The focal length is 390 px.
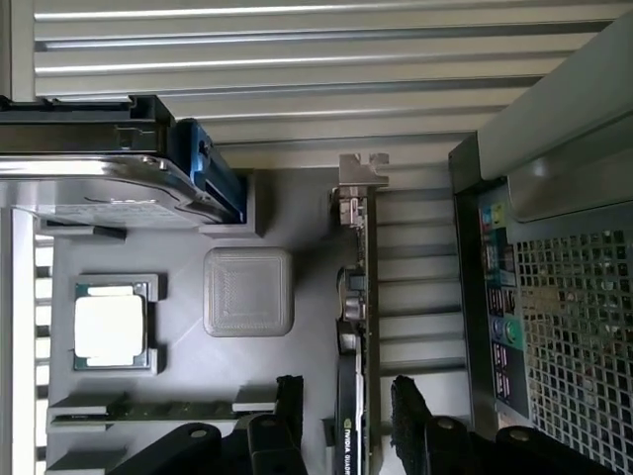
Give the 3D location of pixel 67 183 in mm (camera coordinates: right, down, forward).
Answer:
(-83, -20, 129)

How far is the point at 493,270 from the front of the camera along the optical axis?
0.796ft

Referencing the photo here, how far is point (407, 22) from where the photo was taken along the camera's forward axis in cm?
28.6

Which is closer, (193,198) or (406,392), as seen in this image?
(406,392)

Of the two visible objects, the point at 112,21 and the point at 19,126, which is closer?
the point at 19,126

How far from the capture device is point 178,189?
0.143 meters

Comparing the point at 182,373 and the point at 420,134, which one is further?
the point at 420,134

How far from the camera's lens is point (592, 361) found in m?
0.162

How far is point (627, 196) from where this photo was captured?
136mm

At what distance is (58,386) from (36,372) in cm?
2.3

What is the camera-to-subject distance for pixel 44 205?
0.546 feet

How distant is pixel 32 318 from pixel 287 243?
0.597 feet

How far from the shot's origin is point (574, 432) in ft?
0.576

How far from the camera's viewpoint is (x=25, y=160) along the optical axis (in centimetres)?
11.5

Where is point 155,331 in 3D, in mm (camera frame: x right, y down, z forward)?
(-106, 59, 258)

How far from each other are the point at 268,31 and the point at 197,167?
19.4cm

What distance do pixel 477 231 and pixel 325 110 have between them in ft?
0.440

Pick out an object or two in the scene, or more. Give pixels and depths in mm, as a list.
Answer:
- square grey block (249, 293): 122 mm
- CPU (112, 329): 243 mm
- gpu (358, 296): 190 mm
